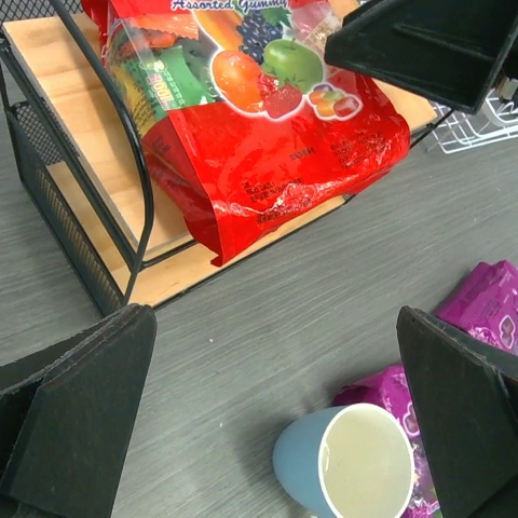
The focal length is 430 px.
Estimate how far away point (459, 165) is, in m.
0.640
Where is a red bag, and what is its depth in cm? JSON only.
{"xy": [257, 132], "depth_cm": 20.4}
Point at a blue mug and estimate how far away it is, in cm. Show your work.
Pixel: (343, 461)
Edges: (273, 460), (413, 460)
Apparent size = 413 - 273 = 140 px
True size ≈ 11.4 cm
Depth = focal length × true size / apparent size = 430 × 11.4 / 140 = 35.0 cm
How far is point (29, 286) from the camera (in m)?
0.337
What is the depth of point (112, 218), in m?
0.227
